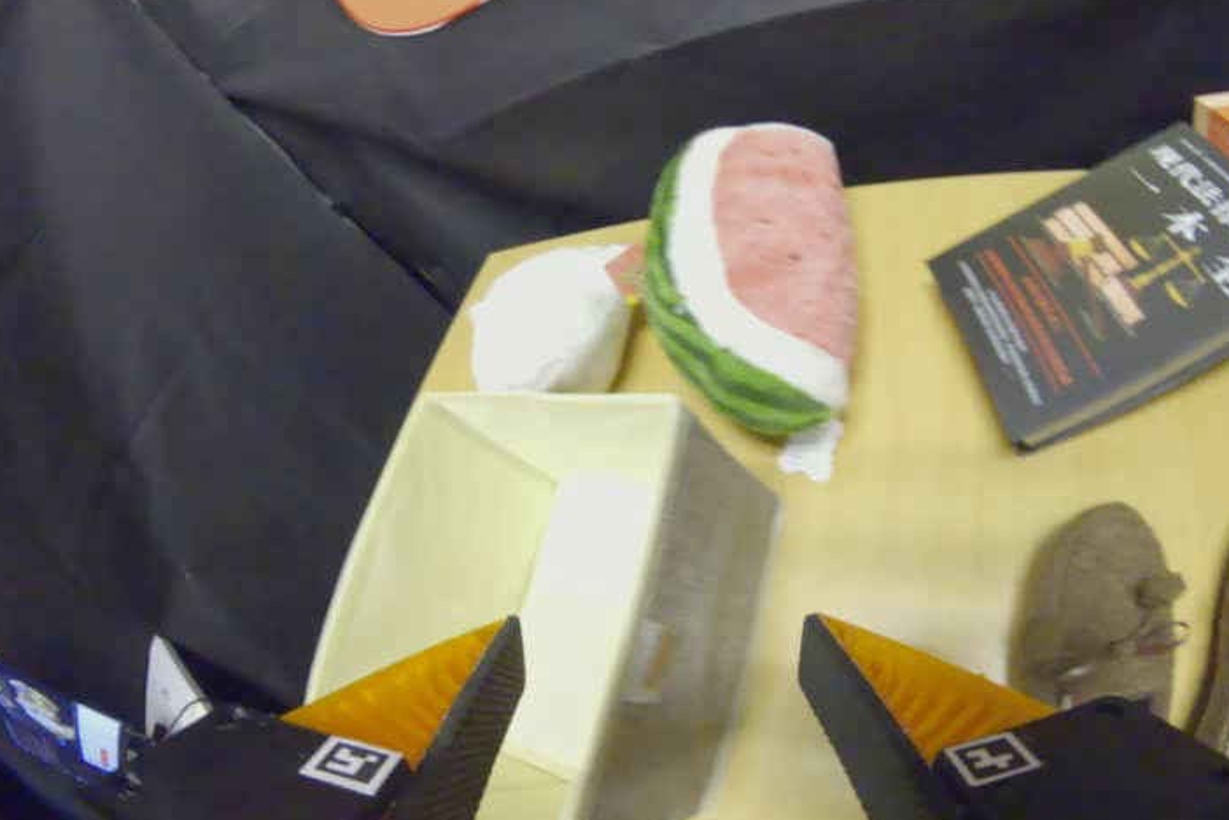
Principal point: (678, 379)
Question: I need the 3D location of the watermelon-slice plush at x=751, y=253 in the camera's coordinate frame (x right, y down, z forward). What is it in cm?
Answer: (4.7, -9.2, 34.8)

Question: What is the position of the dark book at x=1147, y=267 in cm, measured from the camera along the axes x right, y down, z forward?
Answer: (29.5, -8.1, 25.4)

